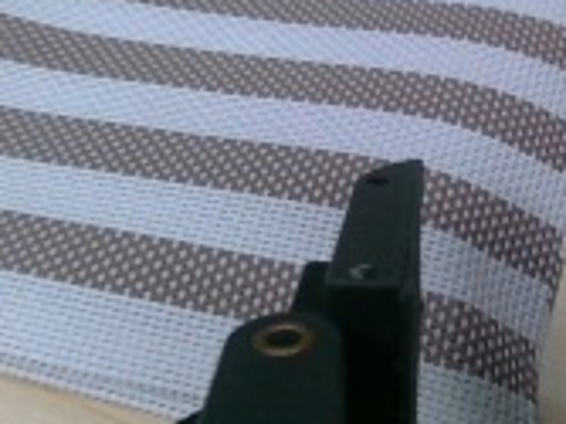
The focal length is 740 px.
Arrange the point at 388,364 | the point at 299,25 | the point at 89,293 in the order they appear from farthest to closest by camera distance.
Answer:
the point at 299,25 → the point at 89,293 → the point at 388,364

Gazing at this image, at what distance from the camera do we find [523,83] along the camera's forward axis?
0.15 meters

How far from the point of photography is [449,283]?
0.12 m

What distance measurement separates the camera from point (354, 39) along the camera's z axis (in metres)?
0.17

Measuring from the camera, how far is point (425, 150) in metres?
0.15

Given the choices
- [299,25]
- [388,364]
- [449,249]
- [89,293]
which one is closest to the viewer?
[388,364]

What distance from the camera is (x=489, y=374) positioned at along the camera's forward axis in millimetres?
113

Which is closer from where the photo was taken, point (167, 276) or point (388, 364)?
point (388, 364)

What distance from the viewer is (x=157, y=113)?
0.17 m

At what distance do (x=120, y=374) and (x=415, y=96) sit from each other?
7.9cm

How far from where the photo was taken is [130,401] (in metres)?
0.13

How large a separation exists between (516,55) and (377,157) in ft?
0.14

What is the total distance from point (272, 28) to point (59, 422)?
0.09 m

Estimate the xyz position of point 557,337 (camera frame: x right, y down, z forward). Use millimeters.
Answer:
(45, 21, 117)

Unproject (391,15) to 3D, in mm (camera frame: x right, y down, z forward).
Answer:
(25, -46, 169)

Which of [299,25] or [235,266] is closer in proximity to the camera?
[235,266]

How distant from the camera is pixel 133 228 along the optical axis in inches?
6.11

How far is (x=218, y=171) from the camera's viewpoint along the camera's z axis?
156 mm

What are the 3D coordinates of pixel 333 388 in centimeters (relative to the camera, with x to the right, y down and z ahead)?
(0.5, 1.5, 6.3)

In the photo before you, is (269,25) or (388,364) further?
(269,25)

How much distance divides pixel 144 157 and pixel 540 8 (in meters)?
0.09

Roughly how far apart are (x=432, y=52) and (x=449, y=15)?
1.2cm

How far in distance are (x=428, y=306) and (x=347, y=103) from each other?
55mm
